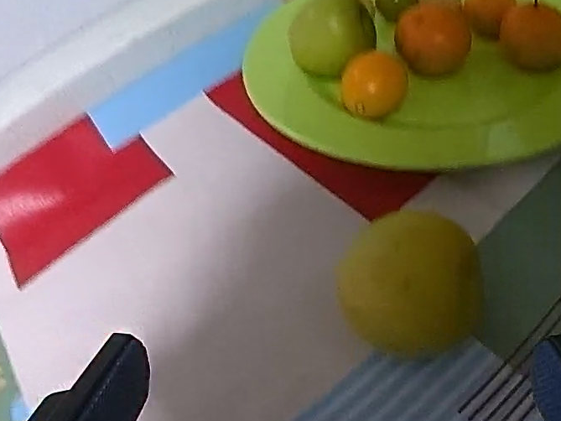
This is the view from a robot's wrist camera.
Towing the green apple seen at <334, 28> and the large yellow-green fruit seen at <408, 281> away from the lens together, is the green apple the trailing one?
No.
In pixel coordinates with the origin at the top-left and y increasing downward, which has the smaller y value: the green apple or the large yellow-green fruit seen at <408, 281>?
The green apple.
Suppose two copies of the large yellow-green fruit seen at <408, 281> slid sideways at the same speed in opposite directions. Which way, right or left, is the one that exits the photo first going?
Right.
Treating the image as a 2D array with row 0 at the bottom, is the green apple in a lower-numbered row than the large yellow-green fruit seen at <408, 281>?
No.
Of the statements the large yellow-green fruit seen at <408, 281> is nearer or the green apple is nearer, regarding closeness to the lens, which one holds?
The large yellow-green fruit is nearer.
